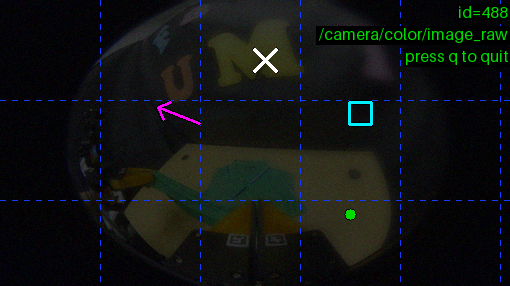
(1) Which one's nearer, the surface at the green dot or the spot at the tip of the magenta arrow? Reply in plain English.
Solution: The surface at the green dot, I think.
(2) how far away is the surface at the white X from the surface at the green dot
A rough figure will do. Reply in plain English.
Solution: Roughly 63 cm.
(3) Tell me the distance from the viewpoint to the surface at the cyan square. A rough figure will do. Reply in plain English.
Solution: It's 34 cm away.
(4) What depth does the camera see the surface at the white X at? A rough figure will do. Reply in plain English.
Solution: 35 cm, roughly.
